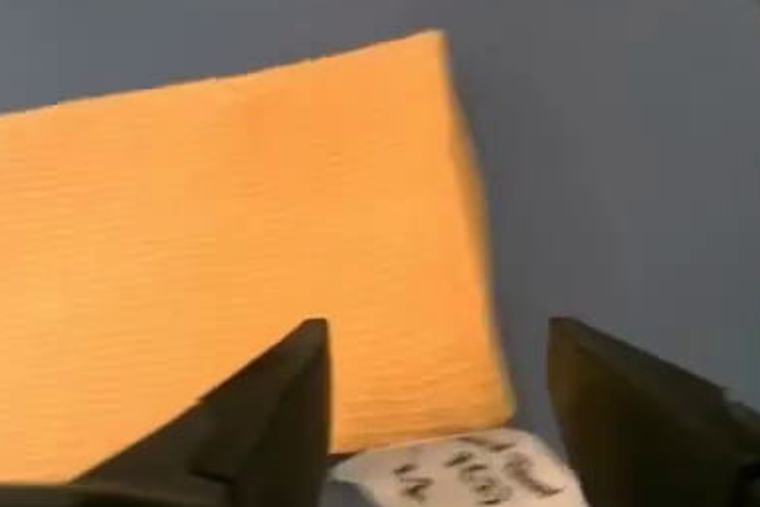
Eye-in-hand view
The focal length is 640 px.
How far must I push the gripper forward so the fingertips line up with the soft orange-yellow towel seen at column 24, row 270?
79 mm
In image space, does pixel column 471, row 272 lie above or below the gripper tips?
Above
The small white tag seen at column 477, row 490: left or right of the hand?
Right
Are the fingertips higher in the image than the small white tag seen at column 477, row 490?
Yes
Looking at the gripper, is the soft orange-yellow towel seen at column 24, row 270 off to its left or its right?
Left
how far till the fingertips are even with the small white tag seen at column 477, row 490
14 mm
